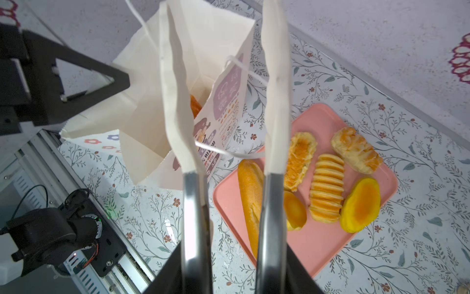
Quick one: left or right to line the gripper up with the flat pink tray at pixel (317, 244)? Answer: right
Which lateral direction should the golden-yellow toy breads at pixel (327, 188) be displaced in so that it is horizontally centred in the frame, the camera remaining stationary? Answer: left
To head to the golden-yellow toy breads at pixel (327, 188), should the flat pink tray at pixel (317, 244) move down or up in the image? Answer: up
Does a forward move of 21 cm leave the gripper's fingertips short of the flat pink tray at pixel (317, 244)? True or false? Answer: false
